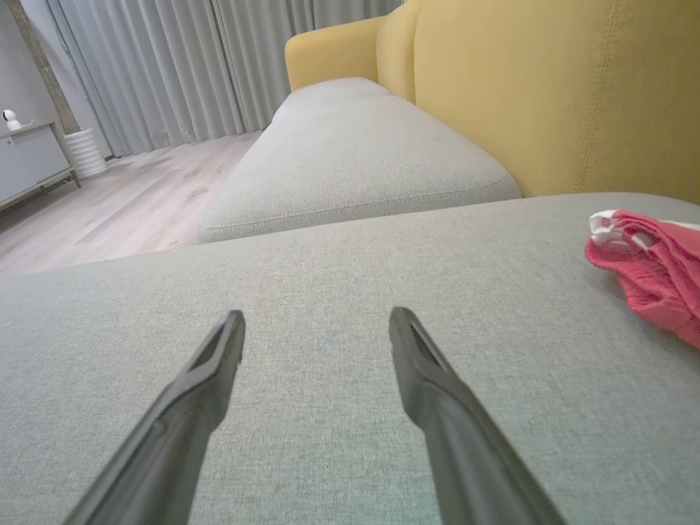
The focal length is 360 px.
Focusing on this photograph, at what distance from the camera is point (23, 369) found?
23.8 cm

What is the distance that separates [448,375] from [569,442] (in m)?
0.128

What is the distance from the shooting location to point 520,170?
639 millimetres

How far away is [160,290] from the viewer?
0.313 meters

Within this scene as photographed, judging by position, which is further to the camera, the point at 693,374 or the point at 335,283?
the point at 335,283

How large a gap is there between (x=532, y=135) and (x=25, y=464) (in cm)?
70.1

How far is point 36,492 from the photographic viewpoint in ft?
0.519

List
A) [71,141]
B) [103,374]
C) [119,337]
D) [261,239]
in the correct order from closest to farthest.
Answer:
[103,374], [119,337], [261,239], [71,141]

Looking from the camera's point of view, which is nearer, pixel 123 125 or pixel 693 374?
pixel 693 374

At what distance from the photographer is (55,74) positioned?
2.785 m

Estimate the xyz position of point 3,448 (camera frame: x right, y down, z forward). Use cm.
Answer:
(-20.7, 11.1, 18.0)

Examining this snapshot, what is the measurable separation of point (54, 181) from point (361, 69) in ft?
7.530

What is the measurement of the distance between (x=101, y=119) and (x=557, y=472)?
4.339 metres

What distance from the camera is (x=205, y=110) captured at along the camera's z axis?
345.9 cm

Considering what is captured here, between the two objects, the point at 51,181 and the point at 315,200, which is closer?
the point at 315,200

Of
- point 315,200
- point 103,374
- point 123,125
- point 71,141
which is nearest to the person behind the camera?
point 103,374

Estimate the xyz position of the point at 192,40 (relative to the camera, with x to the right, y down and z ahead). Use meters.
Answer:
(-1.408, -1.984, 3.191)

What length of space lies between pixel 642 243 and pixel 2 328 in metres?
0.509

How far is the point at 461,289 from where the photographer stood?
26.7 centimetres

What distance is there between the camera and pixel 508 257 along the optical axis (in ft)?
0.989

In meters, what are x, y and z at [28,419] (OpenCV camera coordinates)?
(-0.205, 0.100, 0.197)

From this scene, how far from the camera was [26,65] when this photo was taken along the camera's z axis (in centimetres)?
255.6

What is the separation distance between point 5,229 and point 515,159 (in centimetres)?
272.3
